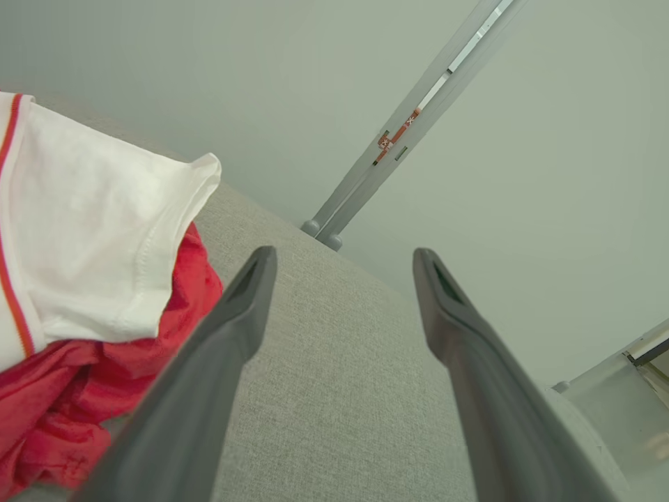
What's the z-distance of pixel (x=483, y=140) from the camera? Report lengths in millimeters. 707 mm
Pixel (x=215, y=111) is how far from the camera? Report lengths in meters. 0.68 m
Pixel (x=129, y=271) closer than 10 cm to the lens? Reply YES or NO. NO
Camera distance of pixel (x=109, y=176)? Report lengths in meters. 0.18 m
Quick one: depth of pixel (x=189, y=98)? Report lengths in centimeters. 66 cm
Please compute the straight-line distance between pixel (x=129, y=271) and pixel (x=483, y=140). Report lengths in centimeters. 73 cm
